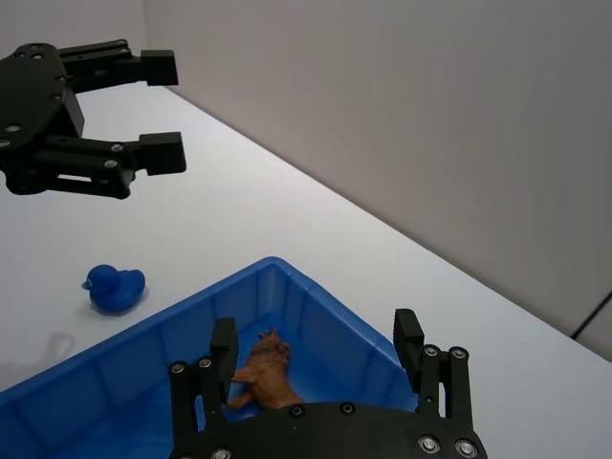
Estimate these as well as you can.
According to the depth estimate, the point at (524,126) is 372 mm from the camera.
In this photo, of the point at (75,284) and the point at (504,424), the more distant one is the point at (75,284).
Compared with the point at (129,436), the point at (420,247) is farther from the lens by 224 mm.
